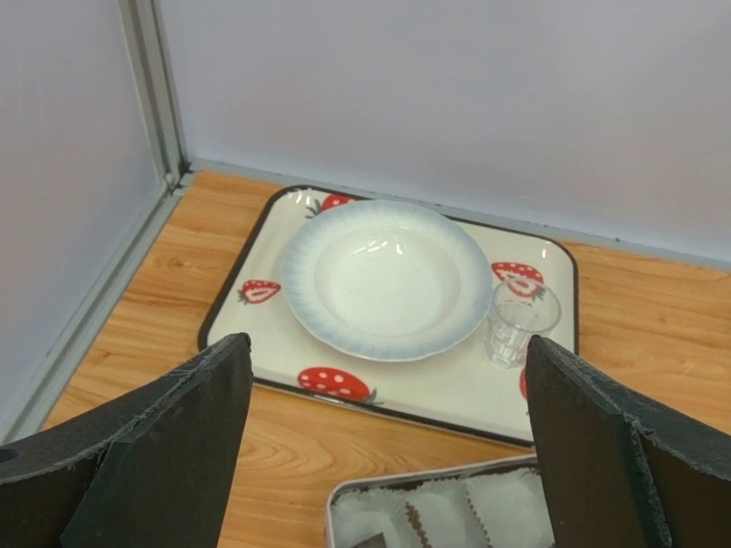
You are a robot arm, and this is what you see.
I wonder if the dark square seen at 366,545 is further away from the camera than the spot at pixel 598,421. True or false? True
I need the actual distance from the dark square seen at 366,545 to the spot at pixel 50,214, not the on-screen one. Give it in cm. 40.5 cm
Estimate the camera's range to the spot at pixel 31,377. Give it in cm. 56.0 cm
